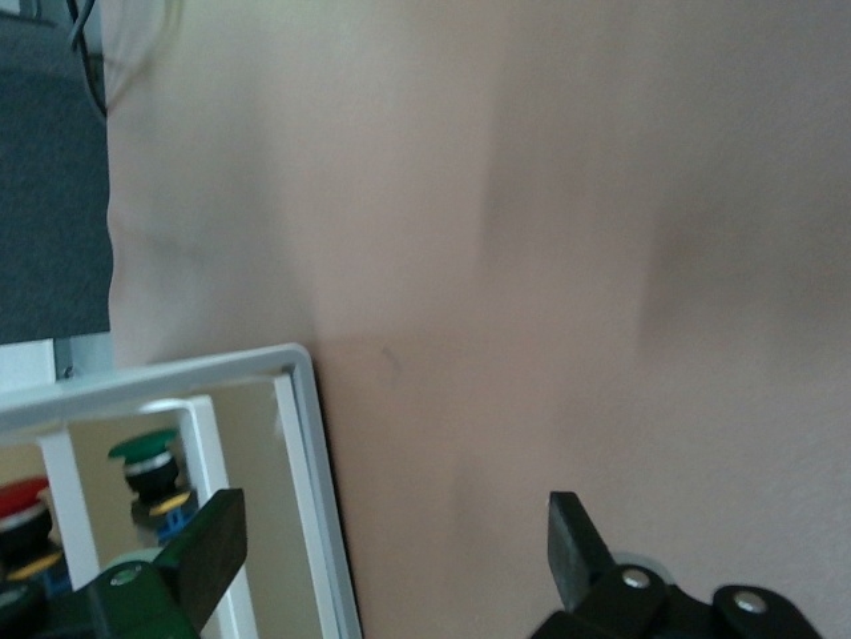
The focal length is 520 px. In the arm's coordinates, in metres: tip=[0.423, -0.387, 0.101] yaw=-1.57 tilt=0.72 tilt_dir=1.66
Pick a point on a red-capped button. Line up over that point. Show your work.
Red-capped button: at (21, 499)
Going straight down, the gripper lands at: (555, 429)
Offset right in the picture ≈ -0.227 m
Offset up in the picture ≈ -0.043 m
Picture right, in the arm's axes = (cos(yaw), sin(yaw)) = (cos(-1.57), sin(-1.57)) = (0.001, -1.000)
Picture up, in the arm's axes = (-sin(yaw), cos(yaw)) = (1.000, 0.001)
Move = offset right · picture right + offset up · picture up = -0.227 · (0.001, -1.000) + (-0.043) · (1.000, 0.001) = (-0.043, 0.227) m
Goal = tip + move = (0.423, -0.387) + (-0.043, 0.227) = (0.380, -0.160) m
Length of the move = √((-0.043)² + 0.227²) = 0.231 m
Lined up to begin with (within 0.02 m)? 0.231 ≥ 0.02, so no
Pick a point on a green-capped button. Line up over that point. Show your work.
Green-capped button: at (137, 449)
Going straight down, the gripper lands at: (555, 429)
Offset right in the picture ≈ -0.216 m
Offset up in the picture ≈ -0.029 m
Picture right, in the arm's axes = (cos(yaw), sin(yaw)) = (cos(-1.57), sin(-1.57)) = (0.001, -1.000)
Picture up, in the arm's axes = (-sin(yaw), cos(yaw)) = (1.000, 0.001)
Move = offset right · picture right + offset up · picture up = -0.216 · (0.001, -1.000) + (-0.029) · (1.000, 0.001) = (-0.029, 0.216) m
Goal = tip + move = (0.423, -0.387) + (-0.029, 0.216) = (0.394, -0.171) m
Length of the move = √((-0.029)² + 0.216²) = 0.218 m
Lined up to begin with (within 0.02 m)? 0.218 ≥ 0.02, so no
